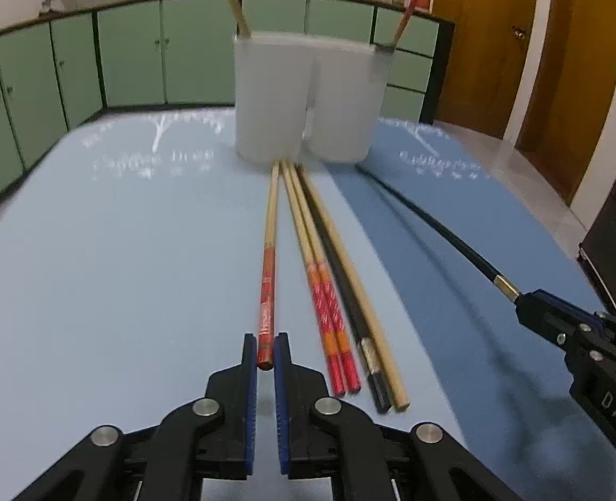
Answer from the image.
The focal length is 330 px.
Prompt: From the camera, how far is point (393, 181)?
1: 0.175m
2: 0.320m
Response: 2

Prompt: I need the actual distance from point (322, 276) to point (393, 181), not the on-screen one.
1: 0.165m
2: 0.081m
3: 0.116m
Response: 1

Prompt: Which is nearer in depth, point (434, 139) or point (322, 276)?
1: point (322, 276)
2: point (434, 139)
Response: 1

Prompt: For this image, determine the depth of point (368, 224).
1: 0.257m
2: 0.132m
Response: 1

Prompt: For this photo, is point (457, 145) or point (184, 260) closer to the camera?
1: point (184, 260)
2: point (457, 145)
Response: 1

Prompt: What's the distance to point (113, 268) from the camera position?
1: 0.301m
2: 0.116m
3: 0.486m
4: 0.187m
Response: 4

